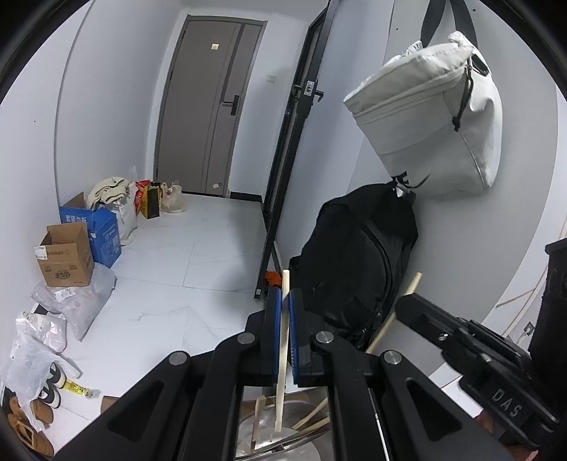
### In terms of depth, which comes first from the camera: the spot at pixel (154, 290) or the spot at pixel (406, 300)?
spot at pixel (406, 300)

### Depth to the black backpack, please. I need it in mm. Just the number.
339

